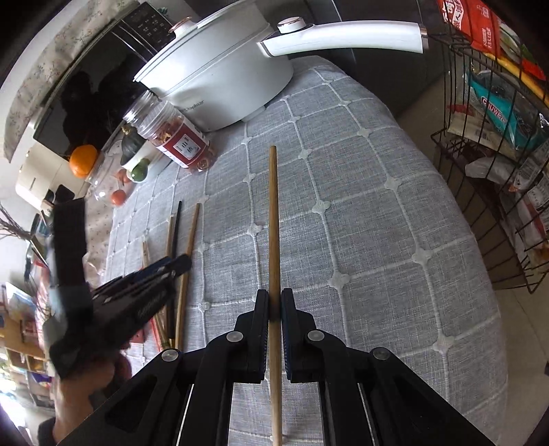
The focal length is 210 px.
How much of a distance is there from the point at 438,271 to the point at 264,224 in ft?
0.545

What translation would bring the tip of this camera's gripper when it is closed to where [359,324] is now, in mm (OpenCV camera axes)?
(61, 26, 13)

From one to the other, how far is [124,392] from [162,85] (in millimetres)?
328

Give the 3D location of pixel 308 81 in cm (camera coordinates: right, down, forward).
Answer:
(5.2, -25.6, 26.5)

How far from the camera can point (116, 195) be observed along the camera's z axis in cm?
40.0

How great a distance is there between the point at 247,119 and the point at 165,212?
197 mm

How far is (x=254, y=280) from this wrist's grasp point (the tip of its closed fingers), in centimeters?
7.1

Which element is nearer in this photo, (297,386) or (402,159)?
(297,386)

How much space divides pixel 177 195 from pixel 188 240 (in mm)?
99

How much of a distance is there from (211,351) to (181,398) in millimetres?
22

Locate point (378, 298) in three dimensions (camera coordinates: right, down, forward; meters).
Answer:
(0.078, 0.043, 0.142)

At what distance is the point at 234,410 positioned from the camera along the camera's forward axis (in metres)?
0.155

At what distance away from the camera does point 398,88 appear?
0.404 metres

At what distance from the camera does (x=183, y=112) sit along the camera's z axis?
0.251 meters

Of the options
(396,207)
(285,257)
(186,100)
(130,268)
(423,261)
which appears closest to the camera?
(423,261)

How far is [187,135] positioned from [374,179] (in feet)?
0.766

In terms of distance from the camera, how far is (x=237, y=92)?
9.32 inches

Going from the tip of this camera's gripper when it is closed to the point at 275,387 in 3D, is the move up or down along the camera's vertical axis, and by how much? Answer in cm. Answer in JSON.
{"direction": "down", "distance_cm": 5.0}

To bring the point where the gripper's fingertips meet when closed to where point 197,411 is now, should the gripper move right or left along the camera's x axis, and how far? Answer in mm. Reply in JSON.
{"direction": "left", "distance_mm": 22}

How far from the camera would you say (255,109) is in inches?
10.78

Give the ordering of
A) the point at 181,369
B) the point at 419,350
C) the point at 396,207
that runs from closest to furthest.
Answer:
the point at 181,369
the point at 419,350
the point at 396,207

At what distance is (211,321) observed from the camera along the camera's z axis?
0.664 feet

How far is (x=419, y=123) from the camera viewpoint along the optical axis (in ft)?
1.509

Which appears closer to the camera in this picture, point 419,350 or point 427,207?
point 419,350

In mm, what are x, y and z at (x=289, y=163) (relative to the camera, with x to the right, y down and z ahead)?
(14, -87, 225)

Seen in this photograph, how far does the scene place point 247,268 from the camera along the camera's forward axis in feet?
0.671

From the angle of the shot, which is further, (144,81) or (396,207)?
(144,81)
